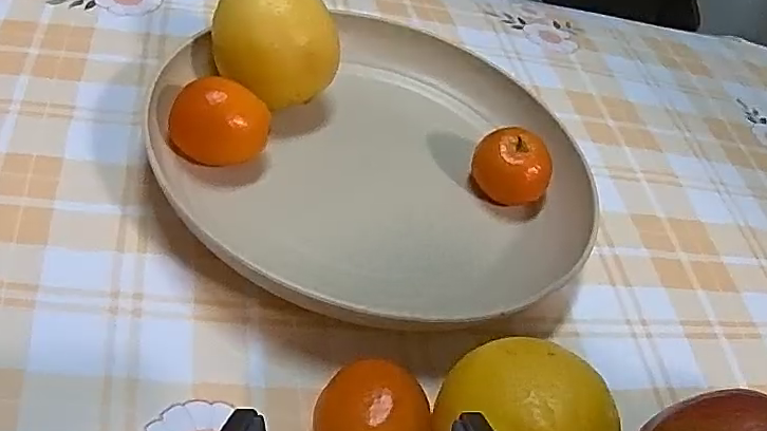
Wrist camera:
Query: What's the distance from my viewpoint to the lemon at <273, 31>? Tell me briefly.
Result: Around 32.1 cm.
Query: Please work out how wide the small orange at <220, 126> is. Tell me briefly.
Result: About 4.0 cm, judging by the image.
